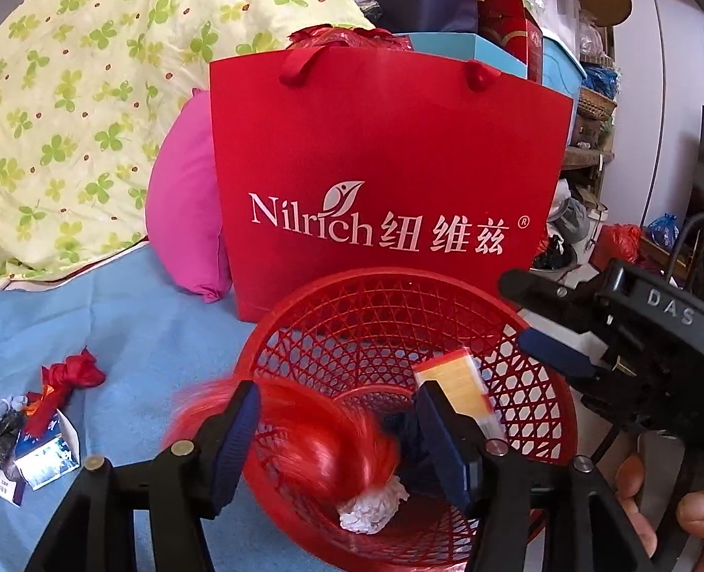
Q1. Distance to the spot at (155,385) exceeds distance to the spot at (558,365) by how much?
A1. By about 15.5 centimeters.

Q2. The spot at (576,233) is how far from the camera?
A2. 118.5 centimeters or so.

Q3. Compute the depth difference, the spot at (156,124) minus the spot at (100,367).
A3. Roughly 33.6 centimeters.

Q4. What's the distance from my viewpoint to the spot at (174,90)?
A4. Depth: 57.2 centimeters.

